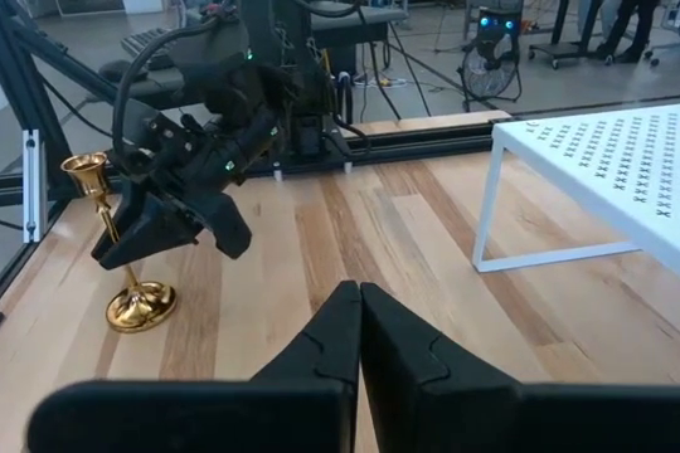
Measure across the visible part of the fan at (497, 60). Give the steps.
Real size ≈ 48.0 cm
Edge pixels: (462, 60), (518, 60)
Size in pixels = 518 - 462 = 56 px
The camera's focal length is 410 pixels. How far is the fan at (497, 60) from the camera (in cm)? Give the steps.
Depth = focal length * real size / size in pixels = 410 * 48.0 / 56 = 351.4 cm
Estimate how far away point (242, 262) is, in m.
0.451
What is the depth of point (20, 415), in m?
0.307
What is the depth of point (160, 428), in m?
0.034
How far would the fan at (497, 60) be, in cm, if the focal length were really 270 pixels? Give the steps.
Depth = focal length * real size / size in pixels = 270 * 48.0 / 56 = 231.4 cm
